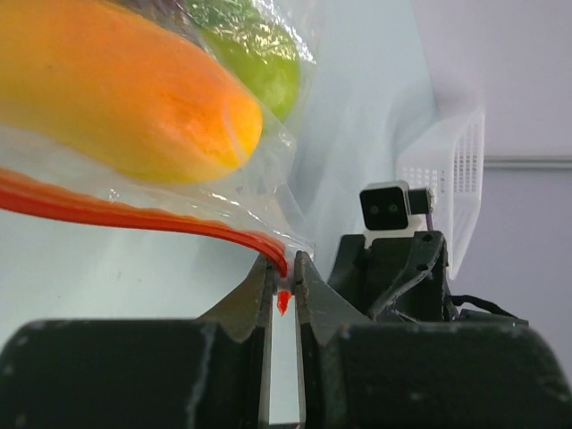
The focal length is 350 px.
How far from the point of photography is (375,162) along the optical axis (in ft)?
1.765

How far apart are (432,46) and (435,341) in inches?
31.23

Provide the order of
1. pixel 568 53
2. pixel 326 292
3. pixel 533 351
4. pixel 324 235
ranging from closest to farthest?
1. pixel 533 351
2. pixel 326 292
3. pixel 324 235
4. pixel 568 53

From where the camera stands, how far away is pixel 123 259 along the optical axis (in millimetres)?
208

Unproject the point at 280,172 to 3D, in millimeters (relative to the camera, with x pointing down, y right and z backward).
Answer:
(-40, -5, -328)

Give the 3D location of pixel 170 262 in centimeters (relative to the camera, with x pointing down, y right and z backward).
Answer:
(3.3, -7.9, -23.7)

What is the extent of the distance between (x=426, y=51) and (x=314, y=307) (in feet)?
2.502

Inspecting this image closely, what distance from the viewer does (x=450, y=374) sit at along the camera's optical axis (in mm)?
30

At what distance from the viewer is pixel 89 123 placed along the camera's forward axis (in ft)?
0.592

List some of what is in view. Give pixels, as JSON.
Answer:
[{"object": "orange-red zip strip", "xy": [135, 215]}]

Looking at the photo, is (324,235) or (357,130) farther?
(357,130)

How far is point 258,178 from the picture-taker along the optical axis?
30.7cm

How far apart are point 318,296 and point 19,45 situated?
0.172 m

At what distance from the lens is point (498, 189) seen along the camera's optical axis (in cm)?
90.2

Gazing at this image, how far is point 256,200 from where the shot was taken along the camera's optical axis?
305 mm

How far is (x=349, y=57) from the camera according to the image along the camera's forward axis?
1.437 ft

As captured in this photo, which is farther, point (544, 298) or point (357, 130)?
point (544, 298)

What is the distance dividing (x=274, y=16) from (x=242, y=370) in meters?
0.317
